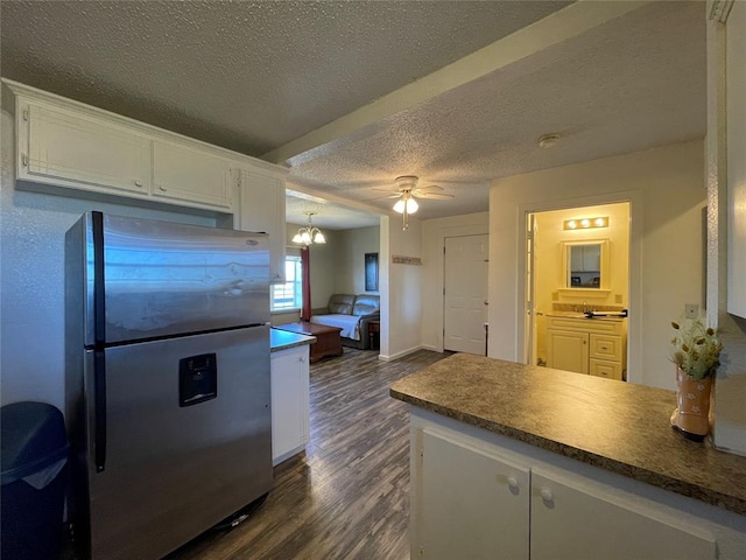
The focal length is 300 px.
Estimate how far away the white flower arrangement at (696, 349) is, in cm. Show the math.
Edge pixels: (696, 319), (696, 379)
Actual size: about 16.9 cm
Apparent size = 379 - 319 = 60 px
Depth = focal length * actual size / apparent size = 300 * 16.9 / 60 = 84.5 cm
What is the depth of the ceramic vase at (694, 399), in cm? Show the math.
Edge pixels: (699, 379), (692, 439)
Actual size: about 17.2 cm
Apparent size = sqrt((699 - 692)^2 + (439 - 379)^2) = 60 px
Depth = focal length * actual size / apparent size = 300 * 17.2 / 60 = 86.0 cm
